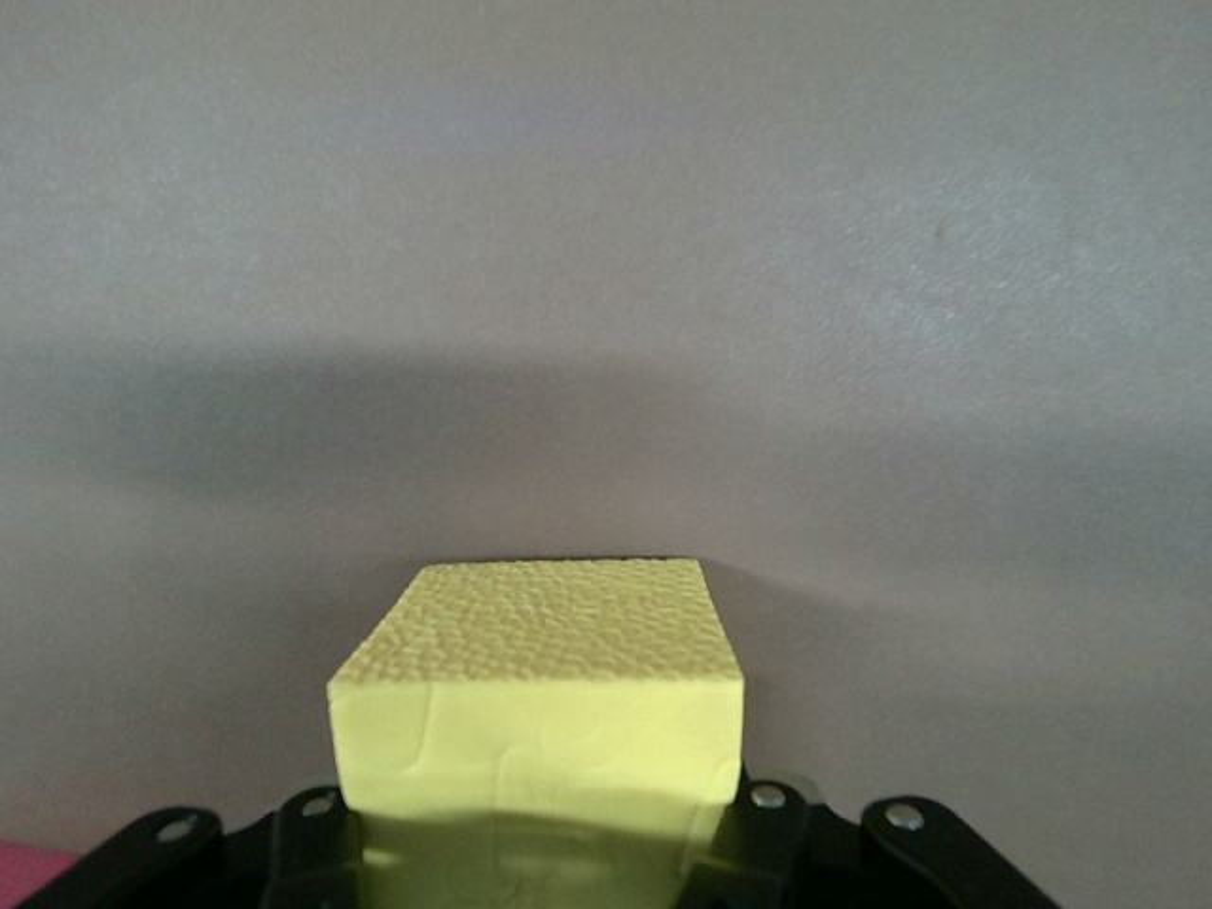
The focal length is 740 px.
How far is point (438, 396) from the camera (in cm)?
16.2
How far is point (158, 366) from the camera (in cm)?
16.4
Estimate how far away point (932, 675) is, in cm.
16.6
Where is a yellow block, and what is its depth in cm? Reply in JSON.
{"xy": [536, 718], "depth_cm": 10.4}
